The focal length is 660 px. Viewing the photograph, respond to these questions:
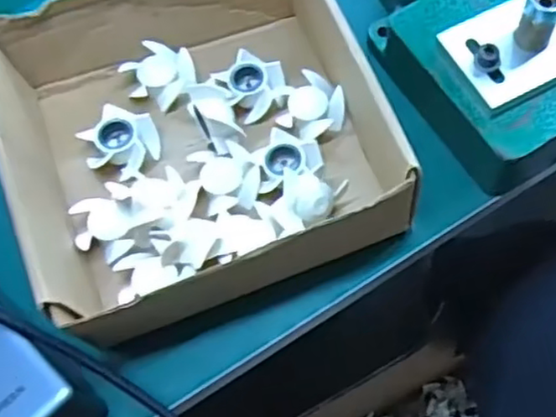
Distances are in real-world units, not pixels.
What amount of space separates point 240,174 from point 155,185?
0.160ft

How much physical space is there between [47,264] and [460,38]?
0.846ft

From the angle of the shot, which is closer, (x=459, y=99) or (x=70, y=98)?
(x=459, y=99)

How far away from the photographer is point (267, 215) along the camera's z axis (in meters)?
0.39

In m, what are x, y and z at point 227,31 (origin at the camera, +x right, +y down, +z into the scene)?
(-0.032, -0.118, 0.464)

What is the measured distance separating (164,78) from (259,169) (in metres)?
0.09

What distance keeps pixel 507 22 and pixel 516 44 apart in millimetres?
14

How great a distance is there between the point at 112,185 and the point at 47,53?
0.10 metres

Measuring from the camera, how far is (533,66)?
37.9 centimetres

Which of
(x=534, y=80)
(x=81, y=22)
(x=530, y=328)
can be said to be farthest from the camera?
(x=530, y=328)

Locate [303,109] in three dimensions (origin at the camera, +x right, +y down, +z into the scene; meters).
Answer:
(0.017, -0.061, 0.420)

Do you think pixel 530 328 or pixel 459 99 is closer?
pixel 459 99

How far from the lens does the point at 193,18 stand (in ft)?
1.47

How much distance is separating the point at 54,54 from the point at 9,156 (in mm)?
103

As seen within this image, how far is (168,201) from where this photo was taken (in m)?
0.39

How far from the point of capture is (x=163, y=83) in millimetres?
438

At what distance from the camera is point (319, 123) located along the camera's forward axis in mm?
417

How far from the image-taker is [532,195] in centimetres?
106.8

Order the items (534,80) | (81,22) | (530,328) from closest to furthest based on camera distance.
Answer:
(534,80)
(81,22)
(530,328)

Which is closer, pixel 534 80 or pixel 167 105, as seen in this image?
pixel 534 80

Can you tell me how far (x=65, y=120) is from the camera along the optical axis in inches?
17.75

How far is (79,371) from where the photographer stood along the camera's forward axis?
0.36 m

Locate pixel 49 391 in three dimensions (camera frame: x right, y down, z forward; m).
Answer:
(-0.106, 0.087, 0.326)
